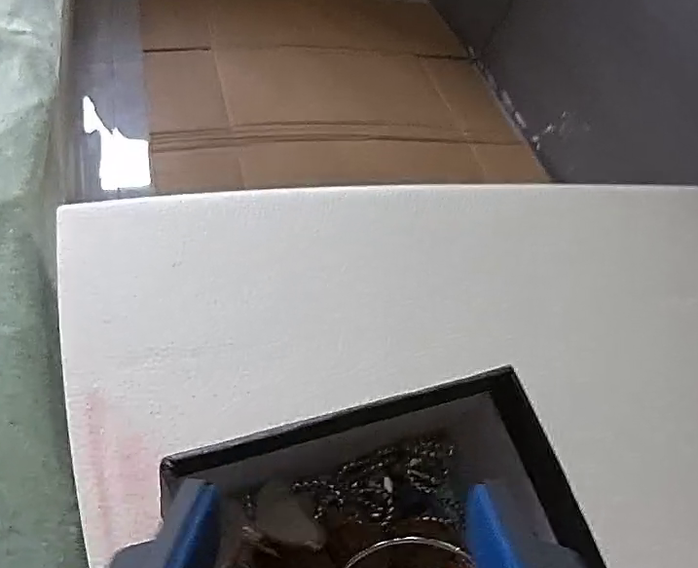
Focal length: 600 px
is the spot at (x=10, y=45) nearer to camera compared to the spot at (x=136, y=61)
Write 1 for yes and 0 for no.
1

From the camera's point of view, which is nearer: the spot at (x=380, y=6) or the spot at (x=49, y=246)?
spot at (x=49, y=246)

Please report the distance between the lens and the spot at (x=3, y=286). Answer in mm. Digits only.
203

